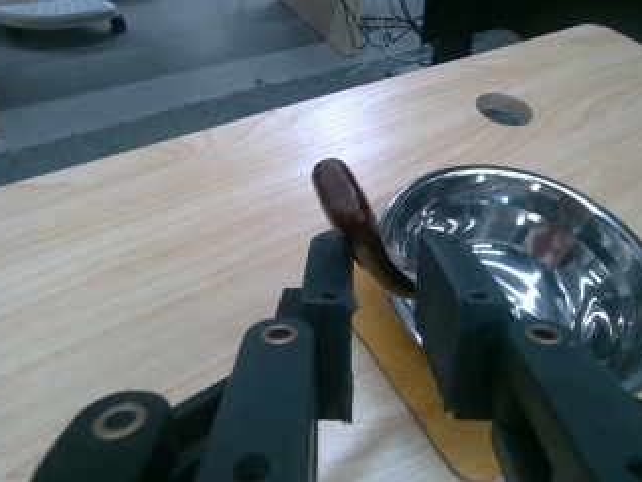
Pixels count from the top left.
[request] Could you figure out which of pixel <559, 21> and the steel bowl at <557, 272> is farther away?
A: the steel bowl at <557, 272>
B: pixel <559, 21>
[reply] B: pixel <559, 21>
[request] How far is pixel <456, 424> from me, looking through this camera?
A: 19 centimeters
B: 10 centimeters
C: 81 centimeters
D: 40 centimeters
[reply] A: 19 centimeters
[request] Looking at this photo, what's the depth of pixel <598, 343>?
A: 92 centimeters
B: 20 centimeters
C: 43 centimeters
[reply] B: 20 centimeters
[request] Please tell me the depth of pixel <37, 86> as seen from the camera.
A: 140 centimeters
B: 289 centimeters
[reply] A: 140 centimeters
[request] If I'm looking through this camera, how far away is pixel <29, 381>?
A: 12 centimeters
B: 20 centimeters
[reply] B: 20 centimeters
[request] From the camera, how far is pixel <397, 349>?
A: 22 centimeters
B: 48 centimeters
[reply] A: 22 centimeters
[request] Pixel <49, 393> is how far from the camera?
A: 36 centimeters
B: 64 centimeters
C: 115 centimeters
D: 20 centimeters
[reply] D: 20 centimeters
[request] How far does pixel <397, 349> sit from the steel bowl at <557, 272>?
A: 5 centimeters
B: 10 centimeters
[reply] B: 10 centimeters
